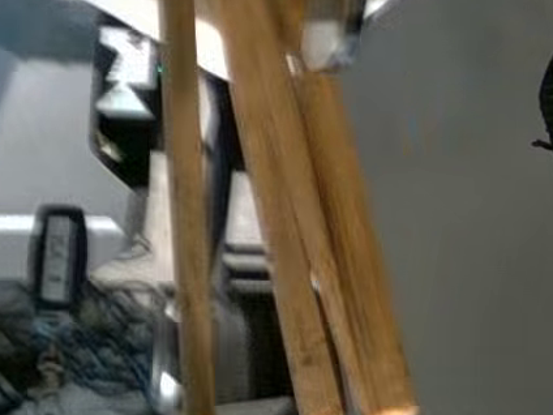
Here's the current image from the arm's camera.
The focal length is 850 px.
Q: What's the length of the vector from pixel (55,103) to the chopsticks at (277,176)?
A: roughly 54.7 centimetres
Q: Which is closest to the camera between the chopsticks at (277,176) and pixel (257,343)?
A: the chopsticks at (277,176)
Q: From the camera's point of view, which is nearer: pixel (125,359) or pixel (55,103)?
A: pixel (55,103)
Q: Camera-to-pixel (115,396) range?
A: roughly 153.3 centimetres
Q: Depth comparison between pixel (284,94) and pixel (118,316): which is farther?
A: pixel (118,316)
